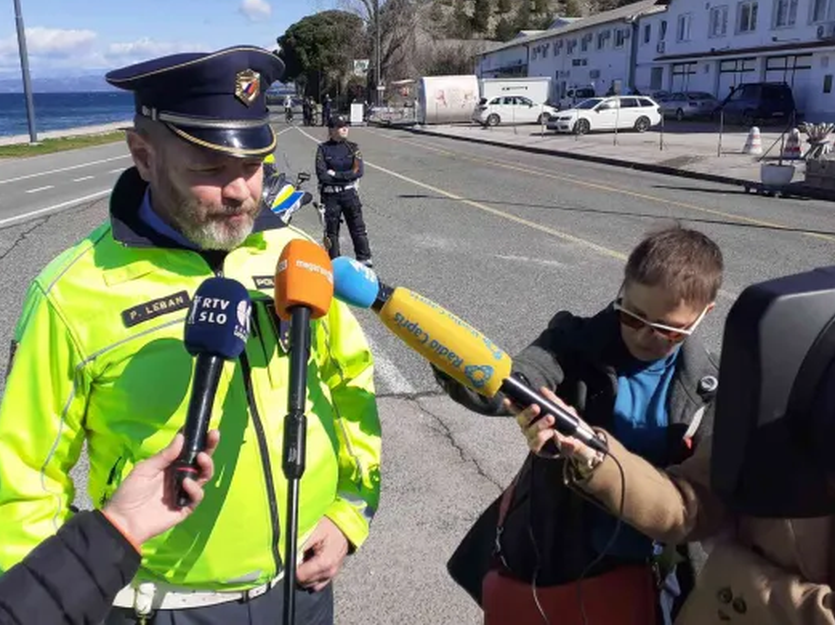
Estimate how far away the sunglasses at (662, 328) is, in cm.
127.5
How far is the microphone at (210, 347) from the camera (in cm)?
87.3
